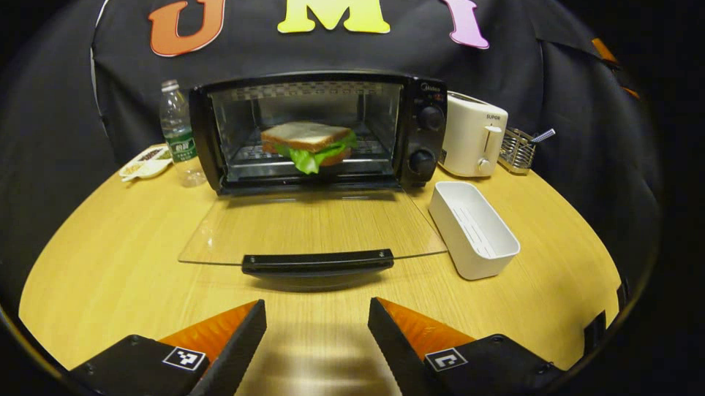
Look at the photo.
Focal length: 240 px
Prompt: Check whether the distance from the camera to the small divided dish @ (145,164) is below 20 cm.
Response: nope

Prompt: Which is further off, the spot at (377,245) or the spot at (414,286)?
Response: I'd go with the spot at (377,245).

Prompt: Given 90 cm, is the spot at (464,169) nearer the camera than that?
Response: yep

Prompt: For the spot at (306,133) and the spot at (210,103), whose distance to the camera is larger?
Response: I'd go with the spot at (306,133).

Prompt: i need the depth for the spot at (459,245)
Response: About 22.6 cm.

